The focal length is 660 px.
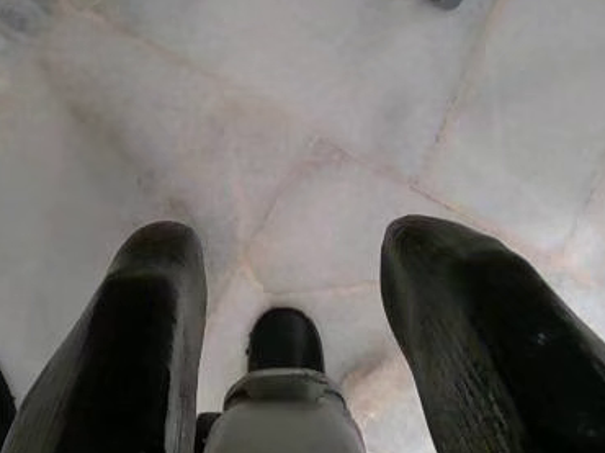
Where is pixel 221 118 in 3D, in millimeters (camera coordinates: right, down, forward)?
(-83, -110, 670)

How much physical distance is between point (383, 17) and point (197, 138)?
227 millimetres

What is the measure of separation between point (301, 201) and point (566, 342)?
1.961ft

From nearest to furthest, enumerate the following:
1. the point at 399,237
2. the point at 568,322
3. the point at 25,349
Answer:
the point at 568,322
the point at 399,237
the point at 25,349

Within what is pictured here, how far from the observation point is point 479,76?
0.678 meters

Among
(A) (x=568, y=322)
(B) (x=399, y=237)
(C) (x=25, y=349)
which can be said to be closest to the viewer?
(A) (x=568, y=322)

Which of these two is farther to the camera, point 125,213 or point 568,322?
point 125,213

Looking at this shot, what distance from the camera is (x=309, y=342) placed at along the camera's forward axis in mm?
643

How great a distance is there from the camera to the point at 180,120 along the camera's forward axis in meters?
0.670

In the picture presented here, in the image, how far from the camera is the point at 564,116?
0.675 metres

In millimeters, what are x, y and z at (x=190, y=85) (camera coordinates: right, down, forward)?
(-116, -146, 673)

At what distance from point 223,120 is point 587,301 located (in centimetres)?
39.0

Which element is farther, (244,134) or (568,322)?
(244,134)

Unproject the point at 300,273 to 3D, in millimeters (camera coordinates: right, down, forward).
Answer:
(-4, 46, 658)

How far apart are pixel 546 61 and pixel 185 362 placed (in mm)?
683

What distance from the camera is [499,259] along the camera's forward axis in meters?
0.080

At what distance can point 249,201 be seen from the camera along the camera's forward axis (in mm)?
663

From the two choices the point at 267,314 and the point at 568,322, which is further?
the point at 267,314

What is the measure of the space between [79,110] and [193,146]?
0.129 m

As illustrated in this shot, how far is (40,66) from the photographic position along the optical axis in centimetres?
67.3

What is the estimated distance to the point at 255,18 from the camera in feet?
2.227

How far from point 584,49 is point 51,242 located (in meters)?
0.569

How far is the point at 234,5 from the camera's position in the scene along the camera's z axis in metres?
0.679
